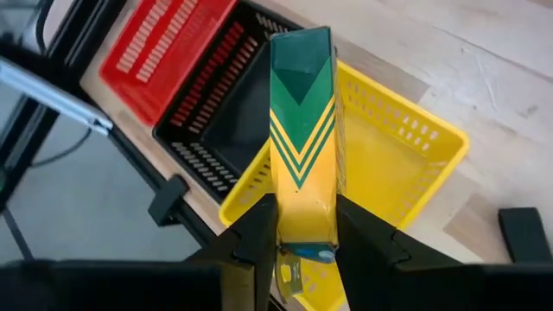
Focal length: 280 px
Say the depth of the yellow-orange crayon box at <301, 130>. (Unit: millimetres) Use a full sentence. Measured from the camera, the yellow-orange crayon box at <301, 130> is 97 mm away.
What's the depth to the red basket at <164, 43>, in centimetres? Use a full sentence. In this image, the depth of the red basket at <164, 43> is roughly 33.4 cm.
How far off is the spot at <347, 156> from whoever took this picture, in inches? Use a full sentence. The spot at <347, 156> appears at a camera distance of 9.8 in.
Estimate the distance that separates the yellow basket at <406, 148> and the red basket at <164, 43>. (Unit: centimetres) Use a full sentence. The estimated distance from the red basket at <164, 43> to the yellow basket at <406, 148> is 29.1 cm.
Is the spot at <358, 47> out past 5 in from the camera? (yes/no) Yes
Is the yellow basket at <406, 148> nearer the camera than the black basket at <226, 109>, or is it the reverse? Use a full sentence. Of the black basket at <226, 109> and the yellow basket at <406, 148>, the one nearer the lens is the yellow basket.
